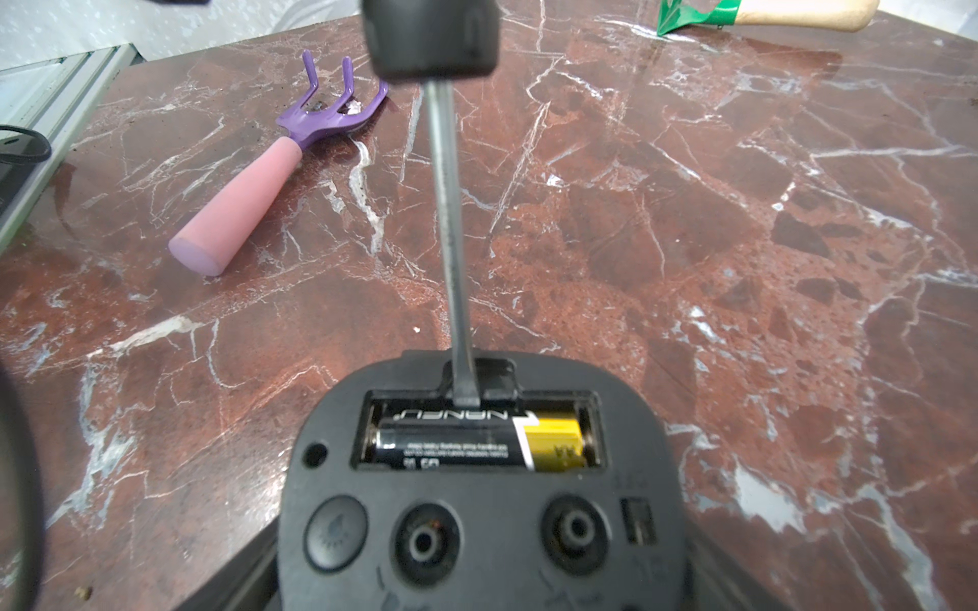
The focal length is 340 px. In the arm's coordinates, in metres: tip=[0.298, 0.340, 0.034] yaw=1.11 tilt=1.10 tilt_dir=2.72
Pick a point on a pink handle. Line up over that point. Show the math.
Pink handle: at (205, 245)
Going straight down, the gripper lands at: (479, 503)
Offset right in the image ≈ -0.145 m
Offset up in the image ≈ 0.114 m
Image right, in the arm's axes = (cos(yaw), sin(yaw)) = (cos(1.11), sin(1.11)) = (0.445, 0.896)
Image up, in the arm's axes = (-sin(yaw), cos(yaw)) = (-0.896, 0.445)
Move = offset right · image right + offset up · image up = -0.145 · (0.445, 0.896) + 0.114 · (-0.896, 0.445) = (-0.167, -0.079) m
New position = tip + move = (0.298, 0.340) + (-0.167, -0.079) = (0.131, 0.261) m
Distance to move = √((-0.167)² + (-0.079)²) = 0.185 m
Lined up before the move (within 0.02 m)? 0.185 ≥ 0.02, so no
